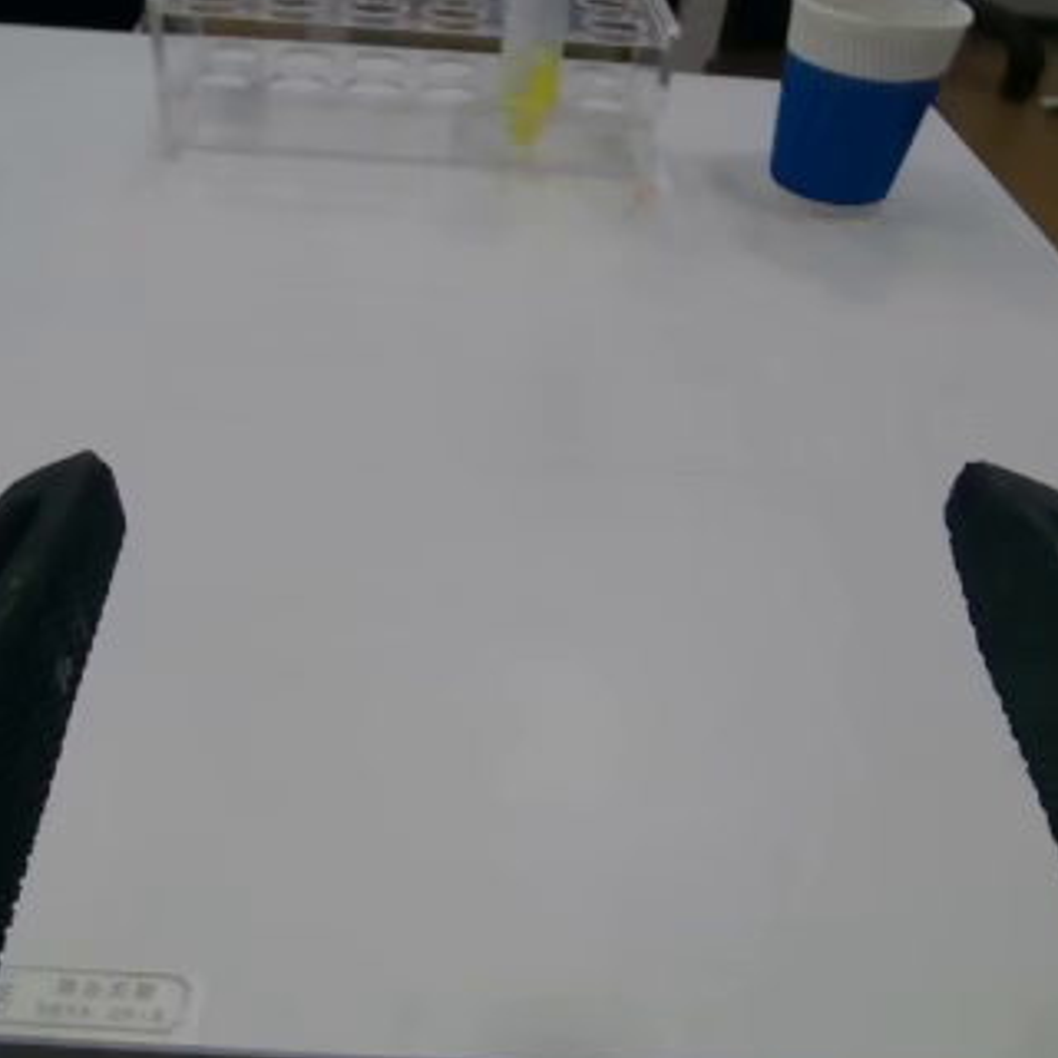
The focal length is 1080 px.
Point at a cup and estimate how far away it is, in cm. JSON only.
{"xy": [877, 31], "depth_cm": 45.7}
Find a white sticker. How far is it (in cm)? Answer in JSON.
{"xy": [47, 996], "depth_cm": 22.1}
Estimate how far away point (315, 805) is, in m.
0.260
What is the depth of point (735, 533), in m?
0.343
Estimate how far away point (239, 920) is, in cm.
23.7
